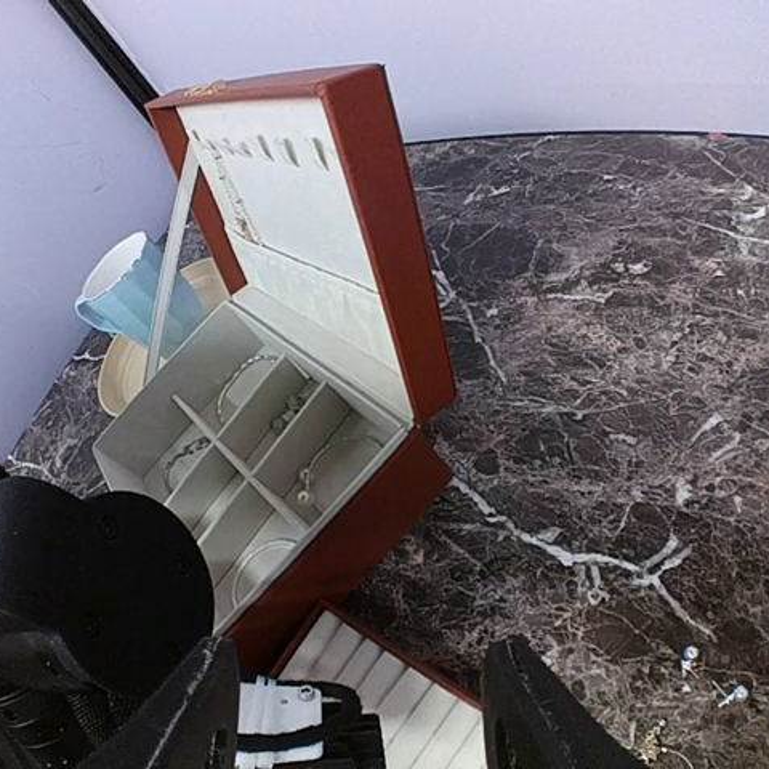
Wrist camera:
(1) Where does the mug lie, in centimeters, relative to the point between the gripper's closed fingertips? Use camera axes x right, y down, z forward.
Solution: (-21.3, -12.3, 35.0)
